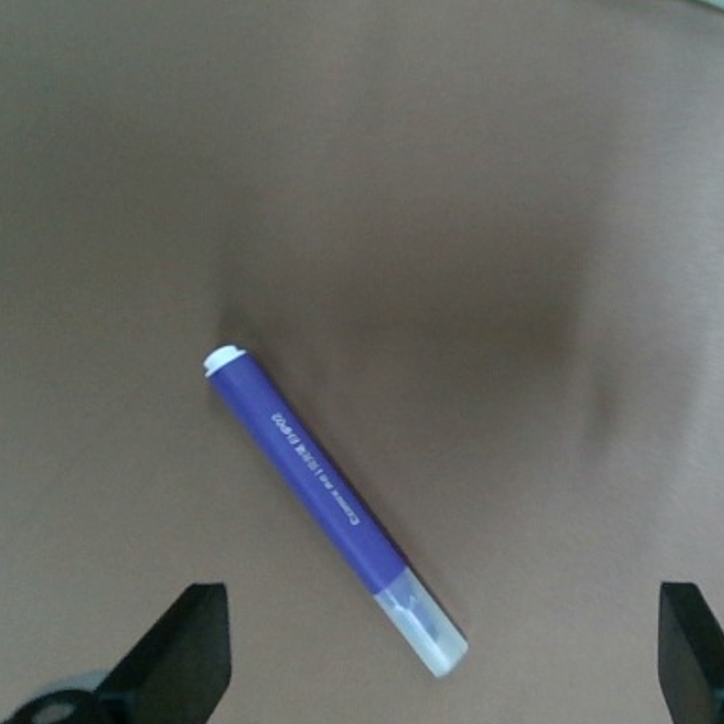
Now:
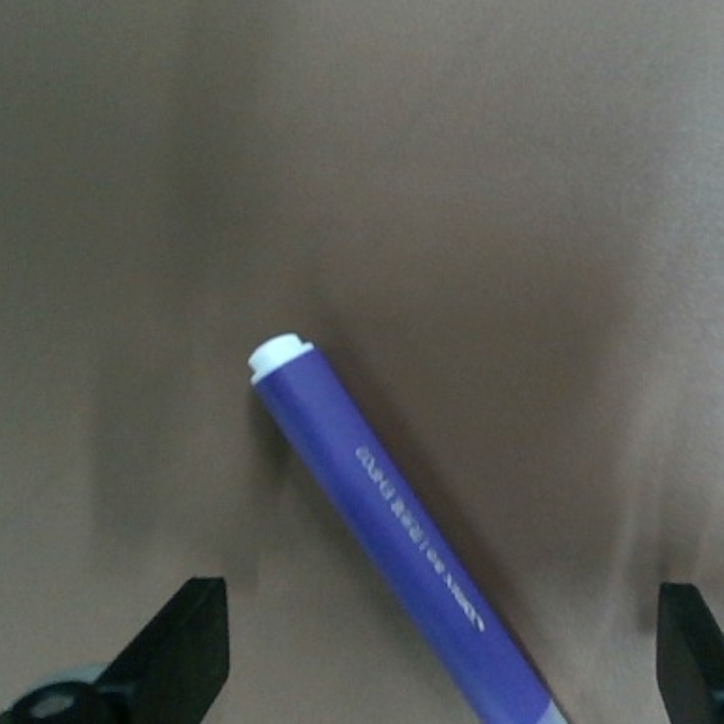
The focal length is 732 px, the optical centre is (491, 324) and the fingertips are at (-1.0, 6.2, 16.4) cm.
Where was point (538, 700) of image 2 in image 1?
[398, 566]
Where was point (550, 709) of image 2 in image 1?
[405, 571]
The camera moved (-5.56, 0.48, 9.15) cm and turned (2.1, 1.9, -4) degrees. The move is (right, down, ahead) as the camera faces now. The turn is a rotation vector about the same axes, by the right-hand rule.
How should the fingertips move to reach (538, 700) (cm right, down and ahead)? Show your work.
Same point in image 1: (398, 566)
Lens distortion: small
Corrected for the turn = (398, 566) rotated by (-2.1, -1.9, 4) degrees = (354, 589)
Shift in x = 354 - 538 = -184 px
Pixels from centre = 354 - 491 = -137 px
Depth = (focal length · move right - pixels from centre · move ahead) / shift = (732 · (-5.56) - (-137) · 9.15) / (-184) = (-4069.92 - (-1253.55)) / (-184) = -2816.37 / (-184) = 15.3 cm
Right of the camera = (x - centre x) · depth / focal length = (538 - 491) · 15.3 / 732 = 1.0 cm
Down from the camera = (y - centre y) · depth / focal length = (700 - 324) · 15.3 / 732 = 7.9 cm
Offset = (right, down, depth) - fingertips = (1.0, 7.9, 15.3) - (-1.0, 6.2, 16.4) = (2.0, 1.7, -1.1) cm
Is that point where the fingertips would close? maybe
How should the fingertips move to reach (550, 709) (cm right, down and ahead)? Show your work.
Same point in image 1: (405, 571)
Lens distortion: small
Corrected for the turn = (405, 571) rotated by (-2.1, -1.9, 4) degrees = (361, 595)
Shift in x = 361 - 550 = -189 px
Pixels from centre = 361 - 491 = -130 px
Depth = (focal length · move right - pixels from centre · move ahead) / shift = (732 · (-5.56) - (-130) · 9.15) / (-189) = (-4069.92 - (-1189.5)) / (-189) = -2880.42 / (-189) = 15.2 cm
Right of the camera = (x - centre x) · depth / focal length = (550 - 491) · 15.2 / 732 = 1.2 cm
Down from the camera = (y - centre y) · depth / focal length = (709 - 324) · 15.2 / 732 = 8.0 cm
Offset = (right, down, depth) - fingertips = (1.2, 8.0, 15.2) - (-1.0, 6.2, 16.4) = (2.2, 1.8, -1.2) cm
Is that point where the fingertips would close? no
